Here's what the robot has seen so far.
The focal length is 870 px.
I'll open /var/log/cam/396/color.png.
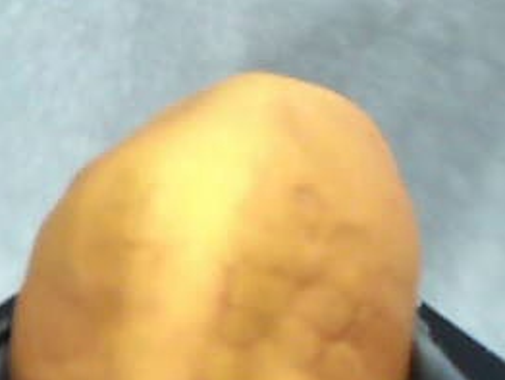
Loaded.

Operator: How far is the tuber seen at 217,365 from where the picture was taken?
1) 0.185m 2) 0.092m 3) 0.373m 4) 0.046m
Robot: 2) 0.092m
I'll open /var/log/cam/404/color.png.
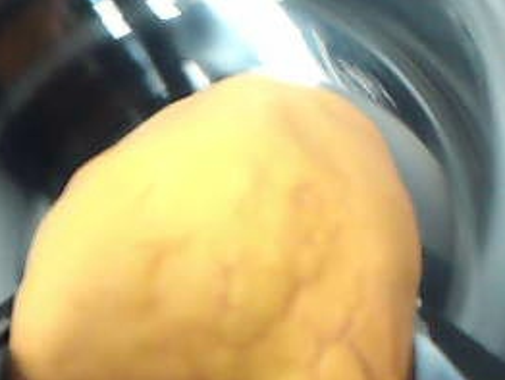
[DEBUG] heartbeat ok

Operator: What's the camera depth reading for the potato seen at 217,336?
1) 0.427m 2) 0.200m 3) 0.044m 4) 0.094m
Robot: 4) 0.094m
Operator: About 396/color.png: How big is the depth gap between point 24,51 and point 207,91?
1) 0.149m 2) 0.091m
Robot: 2) 0.091m
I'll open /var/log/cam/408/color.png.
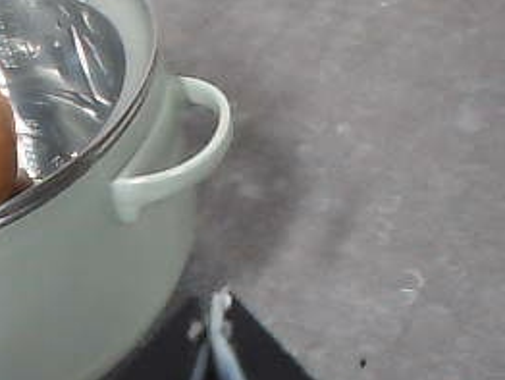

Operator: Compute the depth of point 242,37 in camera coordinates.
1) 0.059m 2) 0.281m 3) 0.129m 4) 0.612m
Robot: 4) 0.612m
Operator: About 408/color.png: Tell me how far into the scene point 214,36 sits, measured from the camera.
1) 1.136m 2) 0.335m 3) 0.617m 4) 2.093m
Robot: 3) 0.617m
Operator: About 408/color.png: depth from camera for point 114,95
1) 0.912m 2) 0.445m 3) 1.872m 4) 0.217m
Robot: 2) 0.445m
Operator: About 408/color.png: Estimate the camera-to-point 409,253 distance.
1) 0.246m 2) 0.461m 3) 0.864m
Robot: 2) 0.461m
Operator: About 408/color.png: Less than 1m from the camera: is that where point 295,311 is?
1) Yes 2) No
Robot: 1) Yes
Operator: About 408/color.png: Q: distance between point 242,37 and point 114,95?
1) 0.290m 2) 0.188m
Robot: 2) 0.188m
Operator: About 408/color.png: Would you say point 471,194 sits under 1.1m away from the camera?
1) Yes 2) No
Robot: 1) Yes
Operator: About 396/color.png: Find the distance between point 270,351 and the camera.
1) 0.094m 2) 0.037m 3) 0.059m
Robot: 1) 0.094m
